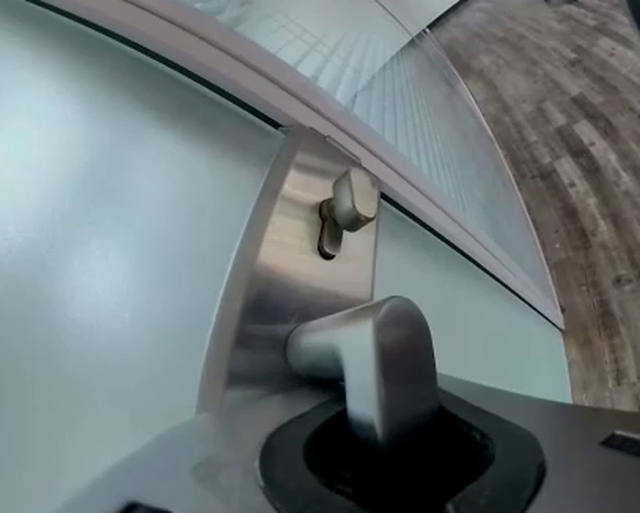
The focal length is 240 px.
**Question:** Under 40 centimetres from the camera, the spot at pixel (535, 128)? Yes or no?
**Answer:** no

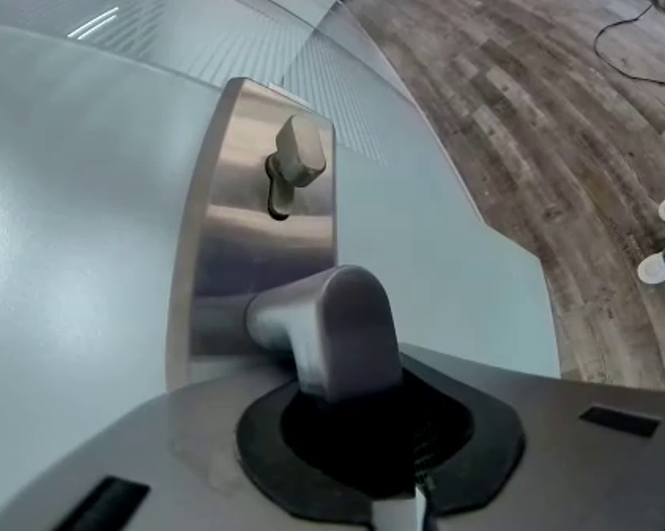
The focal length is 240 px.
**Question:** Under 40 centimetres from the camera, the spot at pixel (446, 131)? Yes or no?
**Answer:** no

